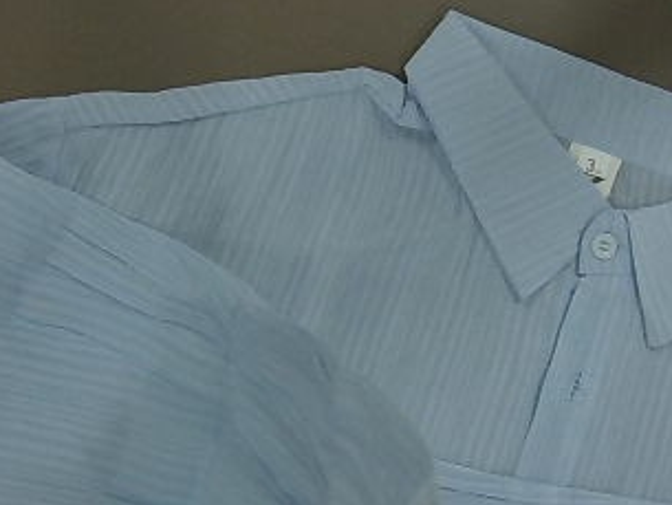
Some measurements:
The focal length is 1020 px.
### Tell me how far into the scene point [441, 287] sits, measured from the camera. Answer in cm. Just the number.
46.6

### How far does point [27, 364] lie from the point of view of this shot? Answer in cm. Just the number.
44.0

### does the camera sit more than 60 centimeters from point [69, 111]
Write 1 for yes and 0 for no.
0

